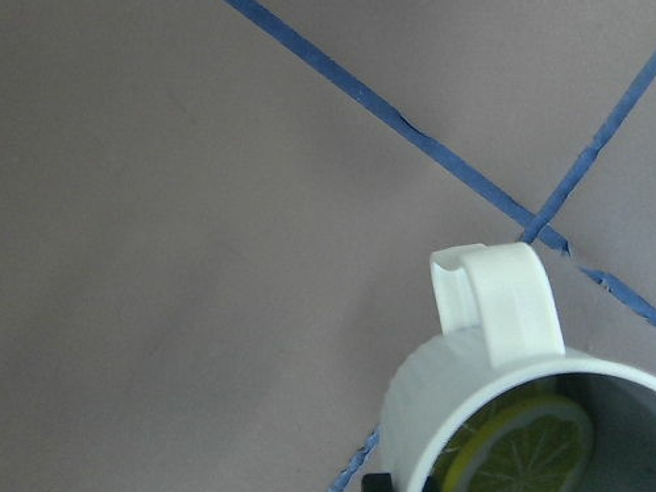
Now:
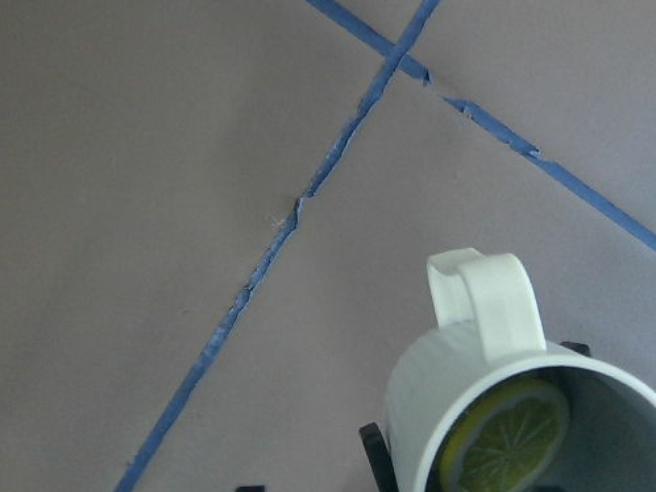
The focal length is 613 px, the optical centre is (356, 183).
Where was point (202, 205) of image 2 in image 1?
[329, 366]
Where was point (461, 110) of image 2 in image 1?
[599, 281]
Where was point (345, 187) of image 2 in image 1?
hidden
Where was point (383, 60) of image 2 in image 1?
[523, 229]
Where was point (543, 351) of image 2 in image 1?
moved
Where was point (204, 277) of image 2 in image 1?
[324, 438]
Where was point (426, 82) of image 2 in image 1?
[564, 253]
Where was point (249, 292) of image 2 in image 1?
[364, 455]
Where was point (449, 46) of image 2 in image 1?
[591, 219]
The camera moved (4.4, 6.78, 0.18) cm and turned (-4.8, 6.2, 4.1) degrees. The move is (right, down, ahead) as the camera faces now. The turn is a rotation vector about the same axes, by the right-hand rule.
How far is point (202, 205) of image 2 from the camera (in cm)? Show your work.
Same point in image 1: (329, 366)
Lens distortion: small
Corrected for the turn = (329, 366) rotated by (4.8, -6.2, -4.1) degrees = (275, 317)
Shift in y = 317 - 205 = 112 px
Pixels from centre = 317 - 183 = 134 px
Depth = (focal length * move down - pixels from centre * move ahead) / shift = (613 * 6.78 - 134 * 0.18) / 112 = (4156.14 - 24.12) / 112 = 4132.02 / 112 = 36.9 cm
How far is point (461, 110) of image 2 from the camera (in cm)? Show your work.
Same point in image 1: (599, 281)
Lens distortion: small
Corrected for the turn = (599, 281) rotated by (4.8, -6.2, -4.1) degrees = (528, 212)
Shift in y = 212 - 110 = 102 px
Pixels from centre = 212 - 183 = 29 px
Depth = (focal length * move down - pixels from centre * move ahead) / shift = (613 * 6.78 - 29 * 0.18) / 102 = (4156.14 - 5.22) / 102 = 4150.92 / 102 = 40.7 cm
